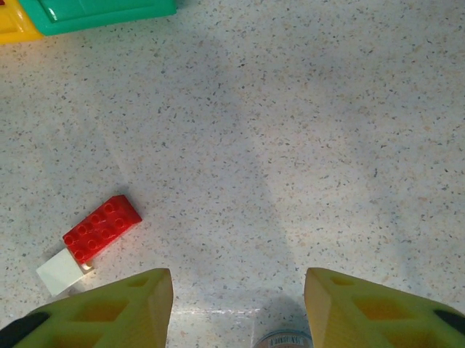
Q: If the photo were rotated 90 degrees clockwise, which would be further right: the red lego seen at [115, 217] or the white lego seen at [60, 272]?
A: the red lego
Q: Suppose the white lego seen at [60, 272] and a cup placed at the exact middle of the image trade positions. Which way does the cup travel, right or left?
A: left
